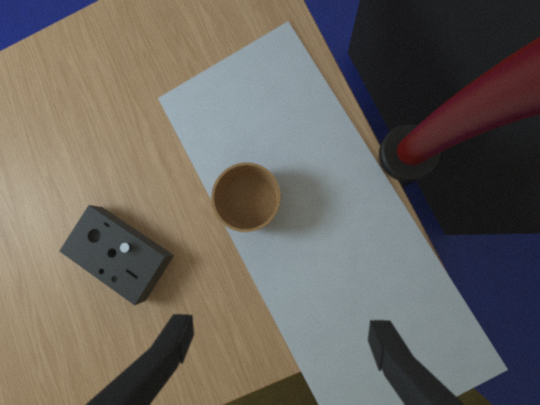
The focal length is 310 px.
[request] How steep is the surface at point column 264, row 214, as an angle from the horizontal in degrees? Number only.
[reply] 0
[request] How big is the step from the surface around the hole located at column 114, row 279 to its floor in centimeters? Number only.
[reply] 0.4
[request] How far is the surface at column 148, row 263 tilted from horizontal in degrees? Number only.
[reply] 0
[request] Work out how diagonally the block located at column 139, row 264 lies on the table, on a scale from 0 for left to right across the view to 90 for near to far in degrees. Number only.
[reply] 32
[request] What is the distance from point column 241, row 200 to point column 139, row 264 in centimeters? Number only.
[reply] 19.1
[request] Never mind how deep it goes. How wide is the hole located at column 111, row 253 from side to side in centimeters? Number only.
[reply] 1.6
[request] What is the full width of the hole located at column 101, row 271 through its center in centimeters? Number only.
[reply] 1.0
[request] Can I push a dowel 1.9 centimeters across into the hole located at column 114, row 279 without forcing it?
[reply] No
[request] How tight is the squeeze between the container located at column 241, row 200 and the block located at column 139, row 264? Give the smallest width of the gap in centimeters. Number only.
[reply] 10.8
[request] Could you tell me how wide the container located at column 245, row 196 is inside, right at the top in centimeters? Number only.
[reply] 9.7
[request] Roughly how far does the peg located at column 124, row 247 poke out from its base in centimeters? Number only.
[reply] 0.9
